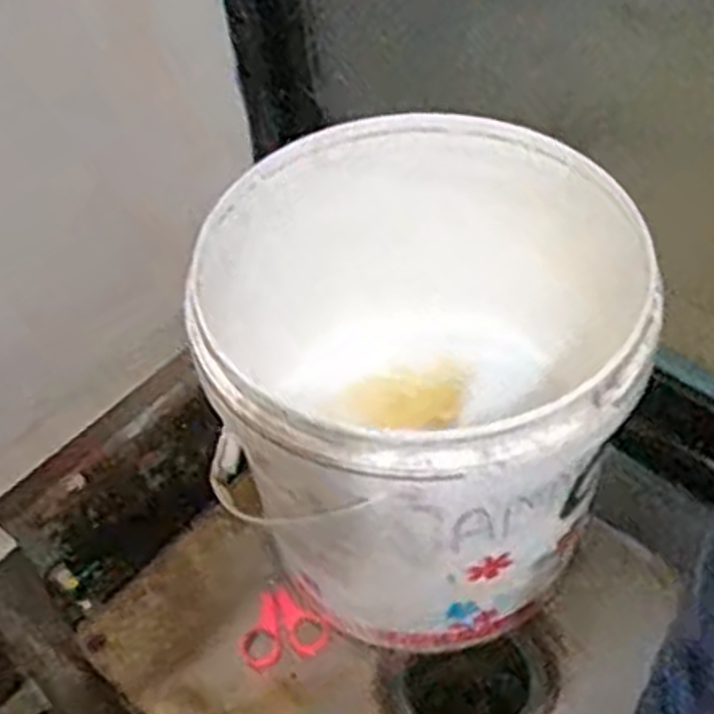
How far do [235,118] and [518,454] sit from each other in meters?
0.549

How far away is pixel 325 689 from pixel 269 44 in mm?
577

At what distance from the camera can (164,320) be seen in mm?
1174

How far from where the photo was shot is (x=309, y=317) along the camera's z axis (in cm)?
82.3

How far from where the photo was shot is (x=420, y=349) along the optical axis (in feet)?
2.805

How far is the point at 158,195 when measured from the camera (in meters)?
1.021

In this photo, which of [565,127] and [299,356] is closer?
[299,356]

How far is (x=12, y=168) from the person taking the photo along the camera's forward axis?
880 millimetres

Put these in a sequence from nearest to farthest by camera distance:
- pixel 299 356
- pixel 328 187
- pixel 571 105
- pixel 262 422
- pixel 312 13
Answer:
1. pixel 262 422
2. pixel 328 187
3. pixel 299 356
4. pixel 312 13
5. pixel 571 105

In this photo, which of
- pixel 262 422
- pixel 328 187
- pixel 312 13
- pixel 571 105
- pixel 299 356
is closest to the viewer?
pixel 262 422

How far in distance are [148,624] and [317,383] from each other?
23.7 centimetres

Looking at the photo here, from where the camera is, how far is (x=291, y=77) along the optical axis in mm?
997

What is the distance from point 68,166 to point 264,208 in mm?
265

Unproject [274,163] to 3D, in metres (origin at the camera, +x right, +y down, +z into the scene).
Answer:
(-0.059, -0.139, 0.734)

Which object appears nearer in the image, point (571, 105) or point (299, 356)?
point (299, 356)

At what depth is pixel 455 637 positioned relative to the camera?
2.557 ft

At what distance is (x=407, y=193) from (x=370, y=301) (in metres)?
0.095

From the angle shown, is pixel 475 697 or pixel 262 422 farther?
pixel 475 697

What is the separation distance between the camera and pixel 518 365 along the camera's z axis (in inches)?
33.93

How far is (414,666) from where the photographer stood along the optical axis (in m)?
0.800

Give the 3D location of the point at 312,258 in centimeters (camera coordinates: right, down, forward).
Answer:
(-3.4, -7.7, 79.4)

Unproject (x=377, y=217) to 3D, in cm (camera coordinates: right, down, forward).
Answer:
(1.6, -10.8, 79.4)

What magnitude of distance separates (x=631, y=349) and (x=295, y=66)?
0.516m
